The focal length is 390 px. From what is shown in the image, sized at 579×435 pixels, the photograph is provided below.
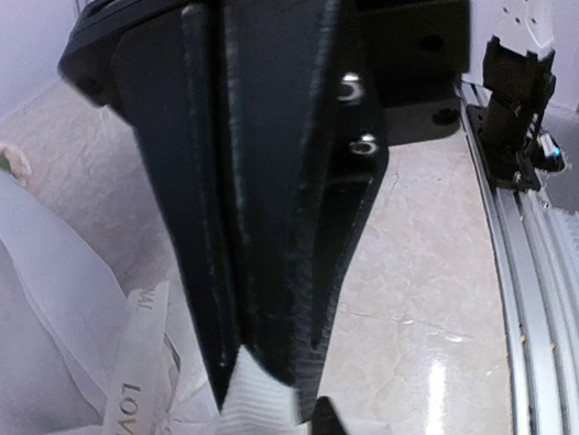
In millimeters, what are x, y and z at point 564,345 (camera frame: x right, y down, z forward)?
(224, 104, 250)

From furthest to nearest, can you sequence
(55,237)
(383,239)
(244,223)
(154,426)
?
(383,239), (55,237), (154,426), (244,223)

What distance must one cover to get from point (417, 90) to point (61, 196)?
1.309ft

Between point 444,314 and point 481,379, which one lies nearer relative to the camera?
point 481,379

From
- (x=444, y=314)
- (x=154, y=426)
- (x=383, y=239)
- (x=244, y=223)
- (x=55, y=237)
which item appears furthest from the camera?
(x=383, y=239)

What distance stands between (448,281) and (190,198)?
292mm

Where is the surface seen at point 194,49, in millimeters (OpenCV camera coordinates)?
(-16, -29, 61)

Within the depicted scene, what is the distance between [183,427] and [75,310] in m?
0.09

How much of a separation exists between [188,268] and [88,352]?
163 mm

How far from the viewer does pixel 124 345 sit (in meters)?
0.19

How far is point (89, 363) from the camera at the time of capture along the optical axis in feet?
0.58

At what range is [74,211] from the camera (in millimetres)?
357

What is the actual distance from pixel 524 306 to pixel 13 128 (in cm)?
70.6

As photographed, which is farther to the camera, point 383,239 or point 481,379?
point 383,239

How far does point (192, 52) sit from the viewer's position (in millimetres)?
61

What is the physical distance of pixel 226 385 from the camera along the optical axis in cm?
6.0

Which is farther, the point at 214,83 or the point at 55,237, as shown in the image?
the point at 55,237

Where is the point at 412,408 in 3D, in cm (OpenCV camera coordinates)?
(8.1, 12.4, 22.5)

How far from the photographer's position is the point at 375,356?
255 millimetres

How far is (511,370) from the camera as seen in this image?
240 mm

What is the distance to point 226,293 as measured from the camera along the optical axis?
0.06m

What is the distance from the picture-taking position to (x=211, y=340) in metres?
0.06

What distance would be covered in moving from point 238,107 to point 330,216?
0.125 ft
